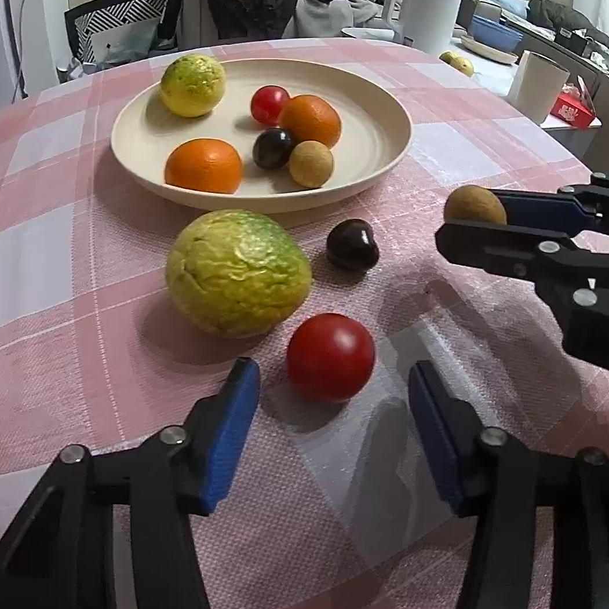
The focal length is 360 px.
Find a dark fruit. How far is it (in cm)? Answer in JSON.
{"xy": [353, 244], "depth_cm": 15.7}
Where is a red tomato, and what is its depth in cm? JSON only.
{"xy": [330, 357], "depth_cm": 11.5}
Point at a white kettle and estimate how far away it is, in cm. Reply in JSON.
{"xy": [425, 7], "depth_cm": 63.3}
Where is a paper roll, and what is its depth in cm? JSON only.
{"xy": [540, 85], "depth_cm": 49.6}
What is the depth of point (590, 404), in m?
0.137
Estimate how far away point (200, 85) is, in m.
0.207
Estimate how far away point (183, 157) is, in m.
0.155
